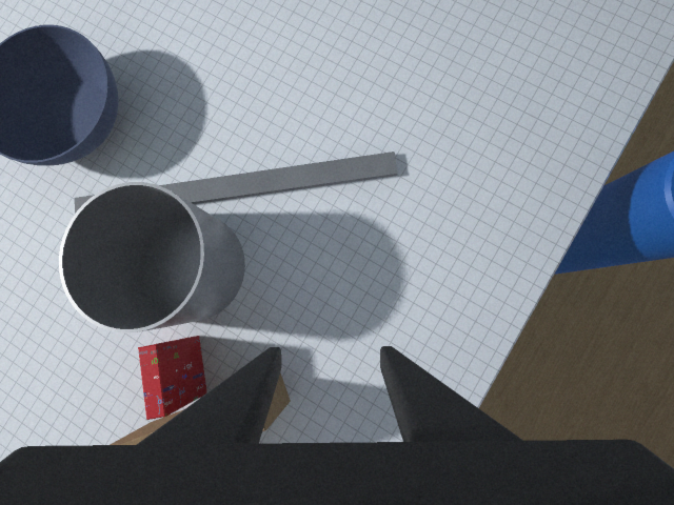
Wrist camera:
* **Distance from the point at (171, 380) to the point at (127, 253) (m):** 0.118 m
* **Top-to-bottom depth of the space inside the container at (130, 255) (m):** 0.093 m
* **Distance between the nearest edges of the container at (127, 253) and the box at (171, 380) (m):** 0.010 m
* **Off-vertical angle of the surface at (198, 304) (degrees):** 1 deg
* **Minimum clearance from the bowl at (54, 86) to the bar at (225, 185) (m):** 0.031 m
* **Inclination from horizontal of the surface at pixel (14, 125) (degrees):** 56 deg
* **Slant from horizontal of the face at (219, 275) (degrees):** 89 deg
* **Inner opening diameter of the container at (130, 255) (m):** 0.096 m
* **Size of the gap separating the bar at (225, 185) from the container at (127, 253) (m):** 0.008 m
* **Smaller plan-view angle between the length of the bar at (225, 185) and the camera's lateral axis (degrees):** 7 deg
